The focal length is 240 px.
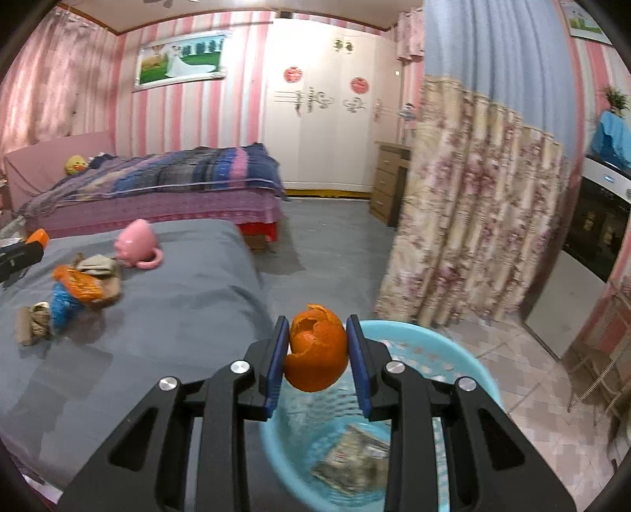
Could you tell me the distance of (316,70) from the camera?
205.1 cm

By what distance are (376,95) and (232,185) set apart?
221.7 cm

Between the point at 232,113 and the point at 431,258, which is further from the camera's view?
the point at 232,113

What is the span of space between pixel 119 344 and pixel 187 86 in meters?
3.363

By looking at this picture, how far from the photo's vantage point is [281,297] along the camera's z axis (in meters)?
1.130

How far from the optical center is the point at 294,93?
2139 millimetres

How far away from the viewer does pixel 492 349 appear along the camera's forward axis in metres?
0.860

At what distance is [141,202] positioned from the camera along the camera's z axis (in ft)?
3.528

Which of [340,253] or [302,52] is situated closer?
[340,253]

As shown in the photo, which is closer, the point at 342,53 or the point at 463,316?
the point at 463,316

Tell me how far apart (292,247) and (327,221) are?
60.4 centimetres

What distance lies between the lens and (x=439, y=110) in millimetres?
552

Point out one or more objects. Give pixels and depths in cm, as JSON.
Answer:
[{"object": "blue basket", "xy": [465, 355], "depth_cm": 24.3}, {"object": "orange peel", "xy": [316, 348], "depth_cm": 10.0}]

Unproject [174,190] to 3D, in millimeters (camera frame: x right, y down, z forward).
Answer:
(-754, -365, 1105)

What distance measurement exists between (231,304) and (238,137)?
3068 mm

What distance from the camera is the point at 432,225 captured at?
27.23 inches

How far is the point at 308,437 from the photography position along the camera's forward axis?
12.91 inches

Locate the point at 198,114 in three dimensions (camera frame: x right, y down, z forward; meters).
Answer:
(-1.511, -1.861, 2.452)
